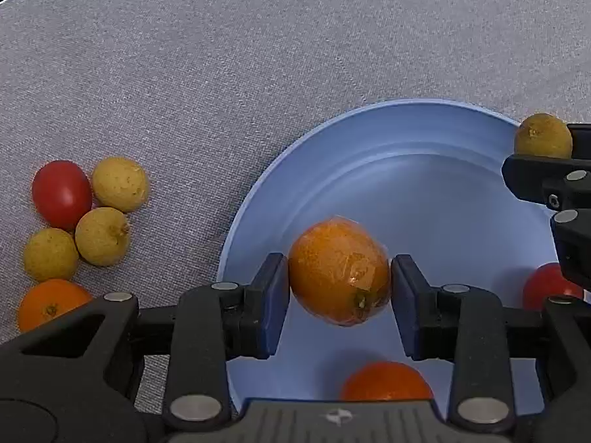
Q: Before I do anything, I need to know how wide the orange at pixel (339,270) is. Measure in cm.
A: 3cm
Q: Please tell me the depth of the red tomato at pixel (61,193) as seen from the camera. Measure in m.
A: 0.20m
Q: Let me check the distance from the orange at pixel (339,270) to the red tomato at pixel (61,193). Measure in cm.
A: 14cm
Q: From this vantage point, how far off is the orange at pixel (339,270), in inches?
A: 6in
